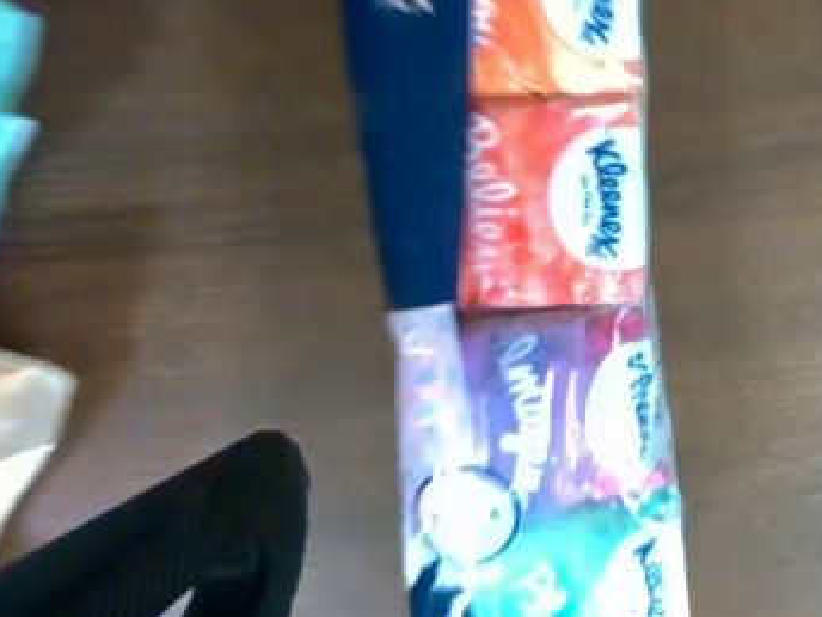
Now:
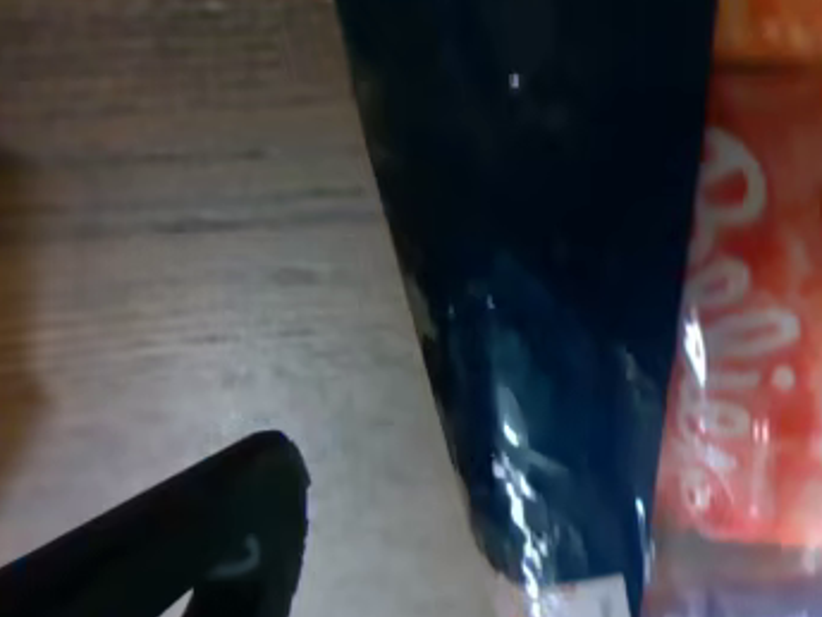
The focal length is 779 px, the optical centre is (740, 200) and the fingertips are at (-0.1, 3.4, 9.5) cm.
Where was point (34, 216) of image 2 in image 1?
[152, 237]
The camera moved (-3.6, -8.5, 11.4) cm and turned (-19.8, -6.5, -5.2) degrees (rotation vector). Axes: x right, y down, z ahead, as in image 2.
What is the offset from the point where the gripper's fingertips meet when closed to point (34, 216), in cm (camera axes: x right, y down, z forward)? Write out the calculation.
Same point in image 1: (152, 237)
Lens distortion: small
Corrected for the turn = (152, 237) rotated by (19.8, 6.5, 5.2) degrees = (265, -81)
Shift in y = -81 - 216 = -297 px
Pixels from centre = -81 - 200 = -281 px
Depth = (focal length * move down - pixels from centre * move ahead) / shift = (779 * (-8.5) - (-281) * 11.4) / (-297) = (-6621.5 - (-3203.4)) / (-297) = -3418.1 / (-297) = 11.5 cm
Right of the camera ~ -10.6 cm
Down from the camera ~ 0.2 cm
From the fingertips = (right, down, depth) - fingertips = (-10.6, 0.2, 11.5) - (-0.1, 3.4, 9.5) = (-10.5, -3.2, 2.0) cm
Would closing now pinch that exact spot? no
